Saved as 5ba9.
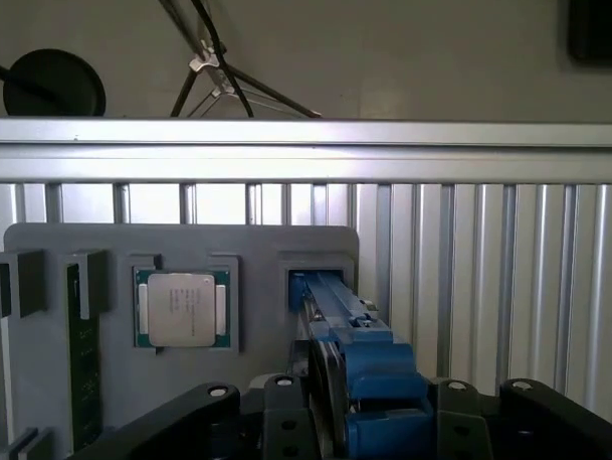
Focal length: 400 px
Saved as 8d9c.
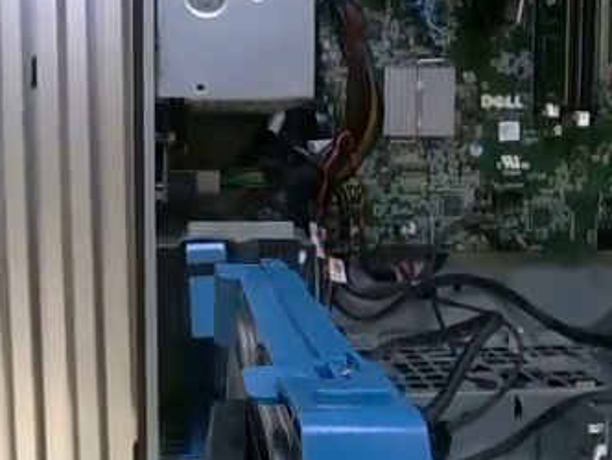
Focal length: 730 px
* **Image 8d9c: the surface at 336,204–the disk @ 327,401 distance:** 33.0 cm
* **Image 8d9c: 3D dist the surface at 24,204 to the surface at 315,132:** 19.4 cm
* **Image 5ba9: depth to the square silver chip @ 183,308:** 22.4 cm
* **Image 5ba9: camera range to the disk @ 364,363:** 11.2 cm
